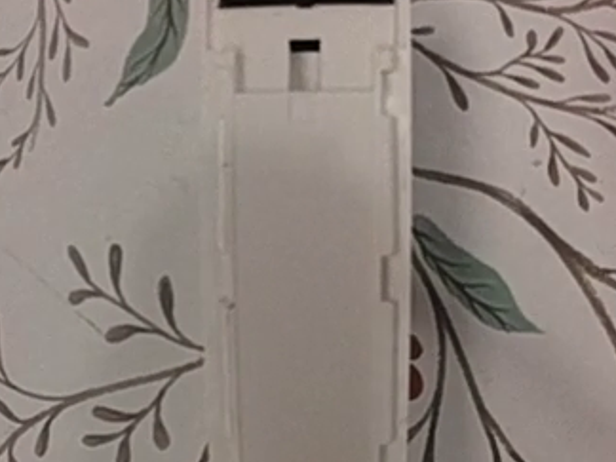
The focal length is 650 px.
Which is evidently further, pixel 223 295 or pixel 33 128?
pixel 33 128

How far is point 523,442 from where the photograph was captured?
0.354 ft

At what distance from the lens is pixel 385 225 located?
8.5 centimetres

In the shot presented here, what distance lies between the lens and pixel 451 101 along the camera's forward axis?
108 mm

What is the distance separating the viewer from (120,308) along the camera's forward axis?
0.112 meters

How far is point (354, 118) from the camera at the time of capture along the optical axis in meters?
0.085

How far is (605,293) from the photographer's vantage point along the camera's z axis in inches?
4.20

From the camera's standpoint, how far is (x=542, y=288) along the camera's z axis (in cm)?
10.7

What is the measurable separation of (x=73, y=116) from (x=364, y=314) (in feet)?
0.216

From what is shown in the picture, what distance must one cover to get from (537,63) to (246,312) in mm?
66

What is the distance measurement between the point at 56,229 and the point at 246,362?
5.0 cm

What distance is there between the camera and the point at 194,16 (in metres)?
0.111

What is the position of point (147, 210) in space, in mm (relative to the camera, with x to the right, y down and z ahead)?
(-28, -4, 112)

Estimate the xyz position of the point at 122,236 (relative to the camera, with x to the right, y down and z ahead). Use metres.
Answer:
(-0.033, 0.001, 0.112)

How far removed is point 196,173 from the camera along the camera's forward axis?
11.1 centimetres

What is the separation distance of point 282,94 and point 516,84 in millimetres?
45

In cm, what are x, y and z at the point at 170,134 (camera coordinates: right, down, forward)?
(-2.4, -1.7, 11.1)

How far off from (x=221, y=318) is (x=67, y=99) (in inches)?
2.16

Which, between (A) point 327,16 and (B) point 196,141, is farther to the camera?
(B) point 196,141
